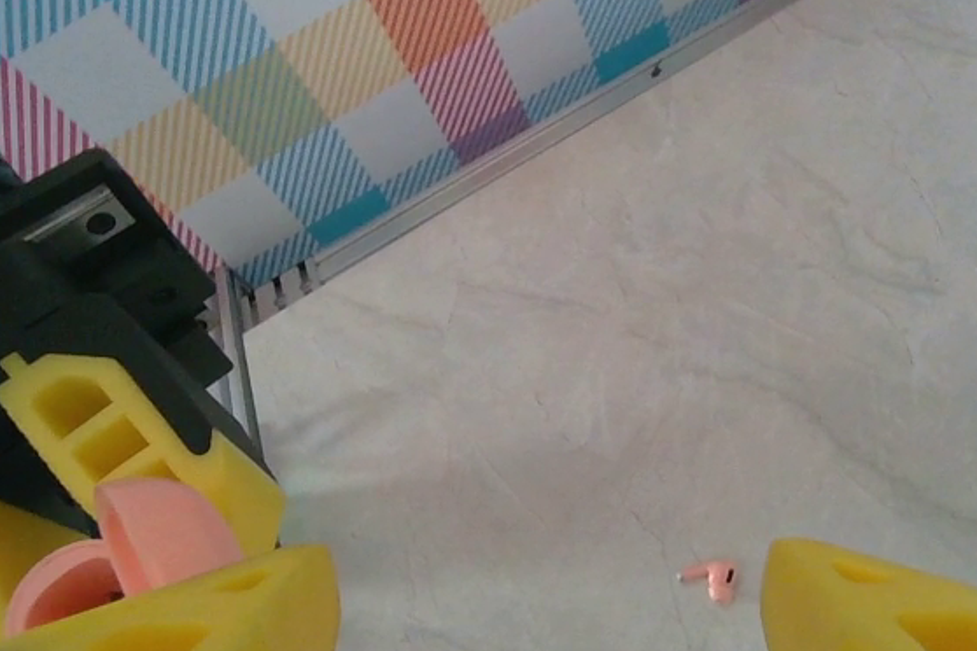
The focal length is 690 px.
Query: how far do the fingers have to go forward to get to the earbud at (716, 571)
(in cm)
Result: approx. 20.3 centimeters
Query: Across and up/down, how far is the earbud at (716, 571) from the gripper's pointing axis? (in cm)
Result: right: 9.4 centimeters and down: 21.1 centimeters
